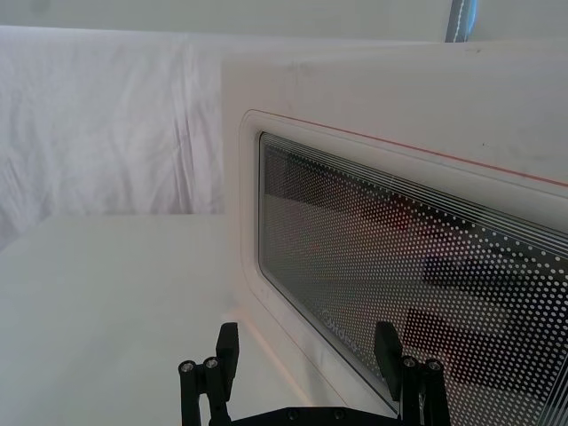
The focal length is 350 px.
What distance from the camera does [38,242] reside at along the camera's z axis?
52.0 cm

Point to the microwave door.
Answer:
(399, 194)

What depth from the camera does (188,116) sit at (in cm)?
63.7

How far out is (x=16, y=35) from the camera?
1.865ft

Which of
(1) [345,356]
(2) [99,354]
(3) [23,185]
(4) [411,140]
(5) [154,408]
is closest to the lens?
(4) [411,140]

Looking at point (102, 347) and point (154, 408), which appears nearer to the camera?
point (154, 408)

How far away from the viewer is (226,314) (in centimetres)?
38.2

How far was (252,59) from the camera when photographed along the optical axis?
0.824 feet

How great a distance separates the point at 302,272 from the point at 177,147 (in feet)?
1.575

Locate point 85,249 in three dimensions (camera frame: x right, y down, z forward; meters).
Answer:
(-0.290, 0.052, 0.506)

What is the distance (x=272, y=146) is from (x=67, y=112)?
0.541 meters

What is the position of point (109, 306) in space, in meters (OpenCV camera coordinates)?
(-0.198, 0.104, 0.392)

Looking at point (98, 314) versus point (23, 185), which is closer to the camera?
point (98, 314)

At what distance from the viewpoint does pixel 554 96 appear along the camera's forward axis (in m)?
0.106

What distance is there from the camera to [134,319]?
0.374 m

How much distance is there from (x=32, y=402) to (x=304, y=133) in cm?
30.1

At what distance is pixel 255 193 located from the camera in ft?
0.948

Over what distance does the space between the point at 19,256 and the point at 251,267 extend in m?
0.372
